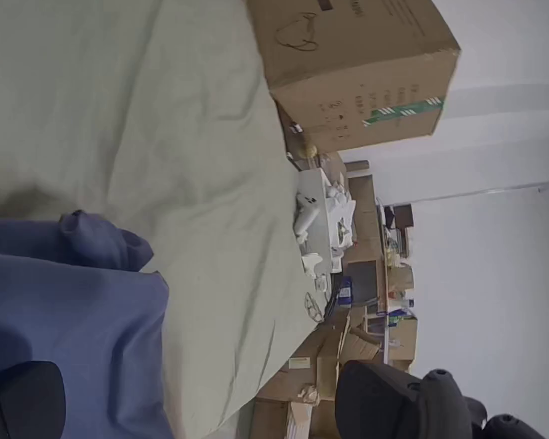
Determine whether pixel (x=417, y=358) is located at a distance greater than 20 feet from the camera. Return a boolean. false
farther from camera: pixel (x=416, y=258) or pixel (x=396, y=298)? pixel (x=416, y=258)
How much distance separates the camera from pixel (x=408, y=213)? 9.3 feet
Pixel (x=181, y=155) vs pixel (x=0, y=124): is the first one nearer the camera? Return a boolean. false
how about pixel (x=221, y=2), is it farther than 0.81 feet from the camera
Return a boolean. true
